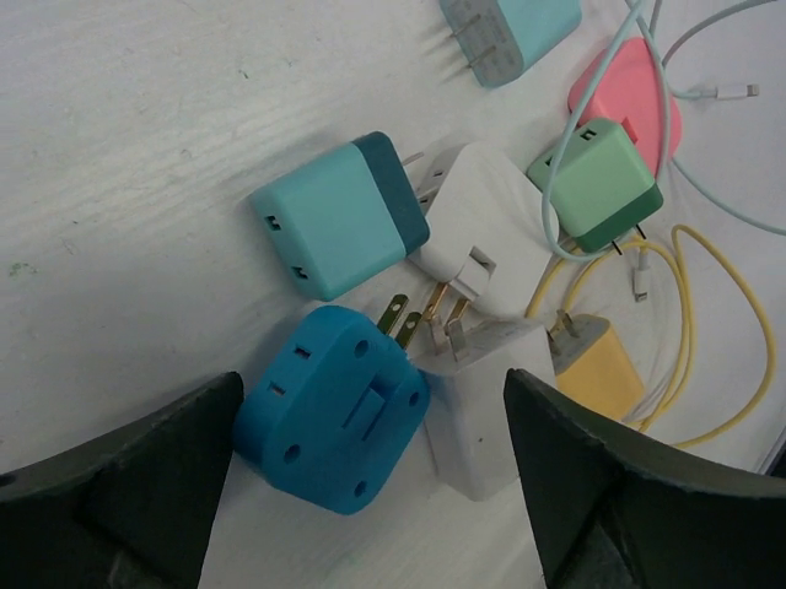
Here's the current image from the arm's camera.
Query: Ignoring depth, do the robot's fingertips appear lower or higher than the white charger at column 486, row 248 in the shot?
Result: Lower.
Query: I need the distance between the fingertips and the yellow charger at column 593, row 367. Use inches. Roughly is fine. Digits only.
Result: 4
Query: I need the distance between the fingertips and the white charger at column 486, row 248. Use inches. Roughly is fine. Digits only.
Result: 3
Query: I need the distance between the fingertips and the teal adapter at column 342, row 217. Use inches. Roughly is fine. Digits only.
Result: 2
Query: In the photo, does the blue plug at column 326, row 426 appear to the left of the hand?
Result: Yes.
